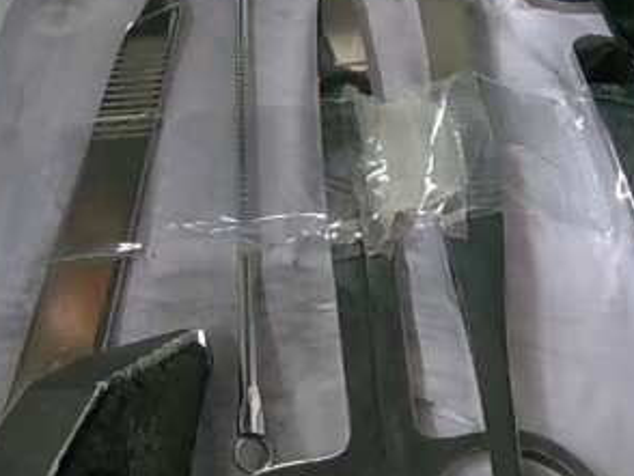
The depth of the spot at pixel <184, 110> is 13.5cm.
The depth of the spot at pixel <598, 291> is 10.2cm.
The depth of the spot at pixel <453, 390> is 9.6cm.
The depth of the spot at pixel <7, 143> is 13.1cm.
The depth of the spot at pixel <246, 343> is 10.4cm.
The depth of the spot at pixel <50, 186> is 12.4cm.
